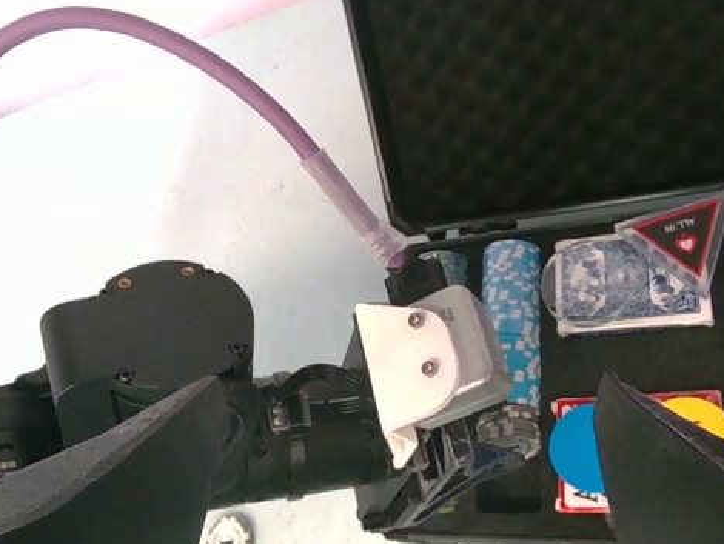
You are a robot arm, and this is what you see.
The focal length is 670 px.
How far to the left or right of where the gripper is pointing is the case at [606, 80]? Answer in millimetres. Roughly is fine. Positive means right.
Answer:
+126
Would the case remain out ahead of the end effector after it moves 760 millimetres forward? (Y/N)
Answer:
N
